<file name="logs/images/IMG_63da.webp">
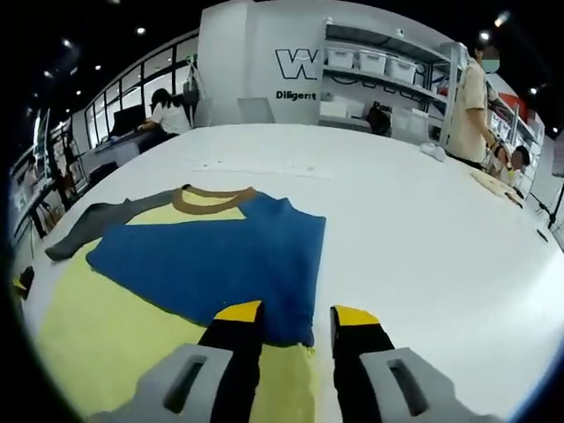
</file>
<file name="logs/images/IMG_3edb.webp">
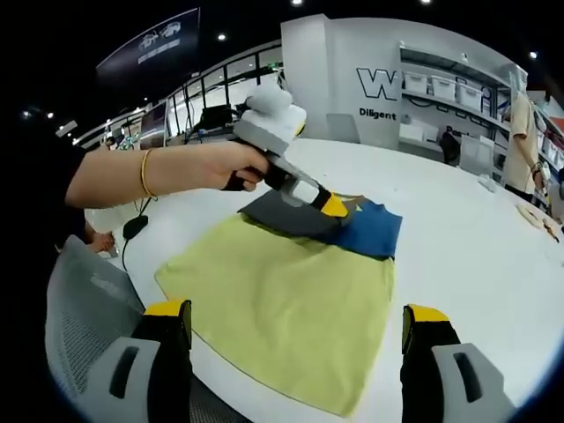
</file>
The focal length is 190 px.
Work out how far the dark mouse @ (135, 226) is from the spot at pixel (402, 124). Somewhere around 90.4 inches.
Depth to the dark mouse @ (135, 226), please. Somewhere near 15.5 inches.
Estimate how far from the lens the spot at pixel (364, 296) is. Maybe 9.0 inches.
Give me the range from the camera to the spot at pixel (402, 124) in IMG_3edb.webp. I'd estimate 61.3 inches.
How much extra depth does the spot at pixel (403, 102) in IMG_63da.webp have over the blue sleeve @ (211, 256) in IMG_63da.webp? Around 63.6 inches, I think.
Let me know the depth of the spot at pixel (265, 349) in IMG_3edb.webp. 7.0 inches, roughly.
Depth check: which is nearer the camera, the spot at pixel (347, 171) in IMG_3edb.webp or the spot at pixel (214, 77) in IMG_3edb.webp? It looks like the spot at pixel (347, 171) in IMG_3edb.webp is nearer.
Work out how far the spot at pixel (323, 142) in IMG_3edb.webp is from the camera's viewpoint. Around 41.3 inches.
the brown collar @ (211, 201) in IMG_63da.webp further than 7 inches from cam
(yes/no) yes
